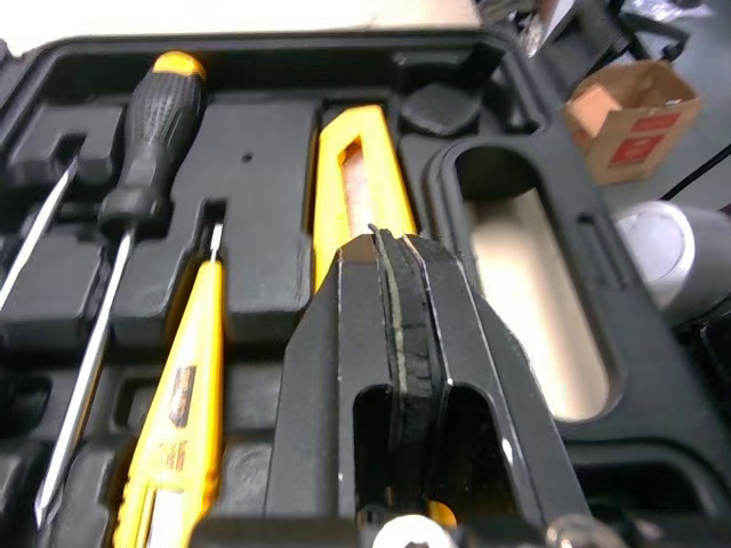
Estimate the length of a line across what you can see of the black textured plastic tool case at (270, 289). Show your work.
Real span ≈ 16.0 cm
Edges: (14, 289), (643, 289)
Span in the image = 643 - 14 = 629 px
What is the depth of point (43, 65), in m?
0.164
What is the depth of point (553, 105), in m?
0.150
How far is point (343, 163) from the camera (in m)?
0.146
